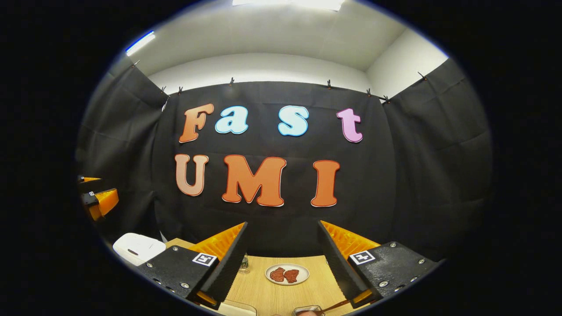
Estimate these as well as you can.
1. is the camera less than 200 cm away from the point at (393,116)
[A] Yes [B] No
A
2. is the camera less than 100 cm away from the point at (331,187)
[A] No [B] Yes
B
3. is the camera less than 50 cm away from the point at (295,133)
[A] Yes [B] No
B
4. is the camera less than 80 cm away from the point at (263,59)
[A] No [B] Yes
A
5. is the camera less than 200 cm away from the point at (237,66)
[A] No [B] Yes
B
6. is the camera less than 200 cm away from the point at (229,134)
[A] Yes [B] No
A
